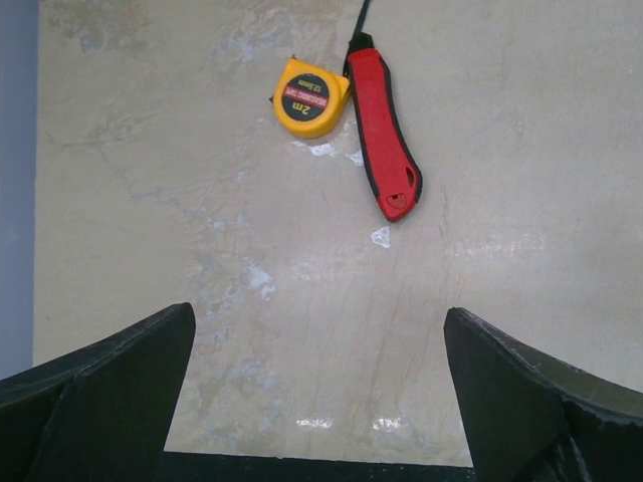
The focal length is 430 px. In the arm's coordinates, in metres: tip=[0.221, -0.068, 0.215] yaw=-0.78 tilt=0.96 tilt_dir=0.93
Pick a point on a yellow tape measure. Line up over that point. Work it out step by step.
Yellow tape measure: at (311, 90)
Spot straight below the gripper: (381, 300)
Error right in the picture ≈ -0.052 m
Error up in the picture ≈ 0.168 m
Picture right, in the arm's axes = (cos(yaw), sin(yaw)) = (cos(-0.78), sin(-0.78)) = (0.711, -0.703)
Picture up, in the arm's axes = (-sin(yaw), cos(yaw)) = (0.703, 0.711)
Move = error right × picture right + error up × picture up = -0.052 × (0.711, -0.703) + 0.168 × (0.703, 0.711) = (0.081, 0.156) m
Target = tip + move = (0.221, -0.068) + (0.081, 0.156) = (0.302, 0.088) m
Length of the move = √(0.081² + 0.156²) = 0.176 m
Already lined up (within 0.02 m)? 0.176 ≥ 0.02, so no
